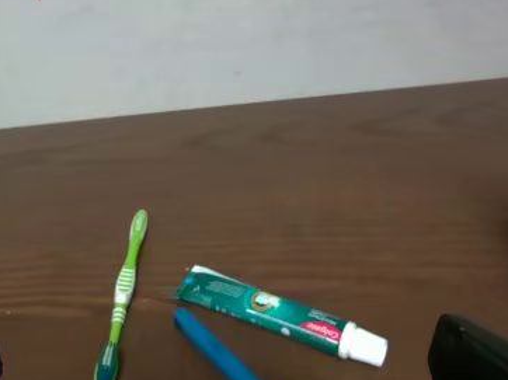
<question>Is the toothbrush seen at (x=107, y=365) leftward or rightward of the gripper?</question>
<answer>left</answer>
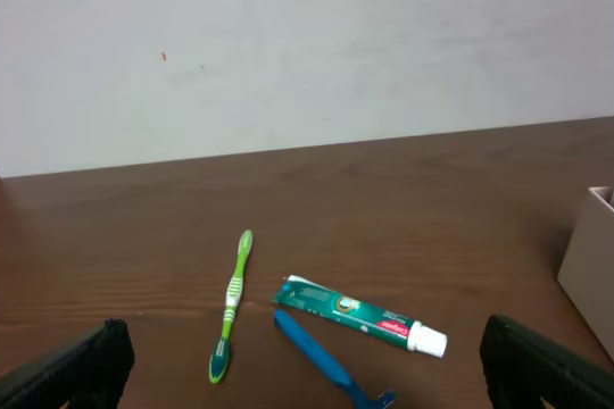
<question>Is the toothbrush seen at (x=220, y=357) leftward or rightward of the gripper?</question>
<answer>left</answer>
